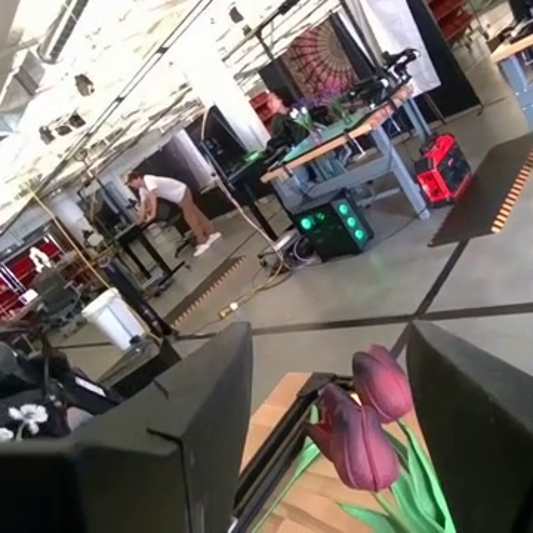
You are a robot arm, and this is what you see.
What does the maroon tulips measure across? Roughly 3.8 cm.
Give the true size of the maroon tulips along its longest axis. It comes to about 6.8 cm.
